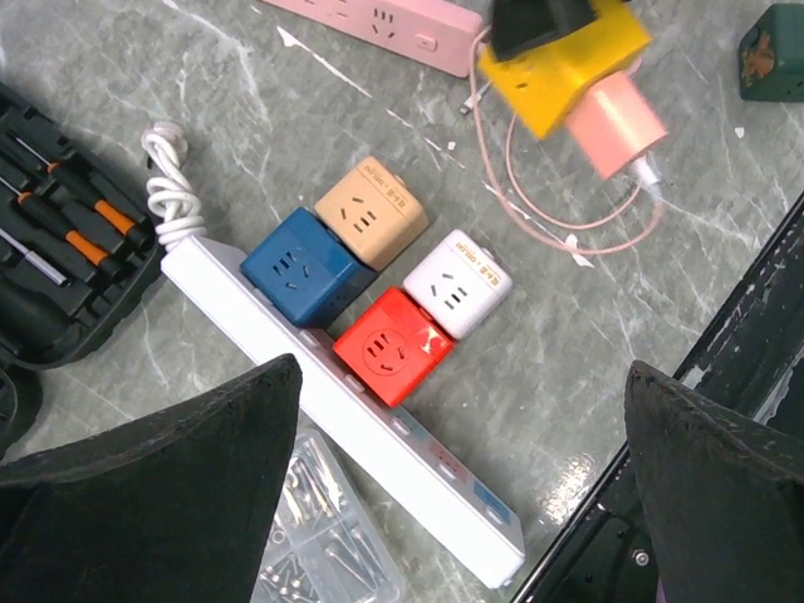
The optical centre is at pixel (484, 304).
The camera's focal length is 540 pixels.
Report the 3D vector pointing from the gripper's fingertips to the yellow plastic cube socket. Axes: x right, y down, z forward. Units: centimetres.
3.6, -13.3, 13.1
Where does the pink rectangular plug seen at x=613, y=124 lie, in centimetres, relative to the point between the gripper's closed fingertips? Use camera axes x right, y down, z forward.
7.2, -11.0, 12.9
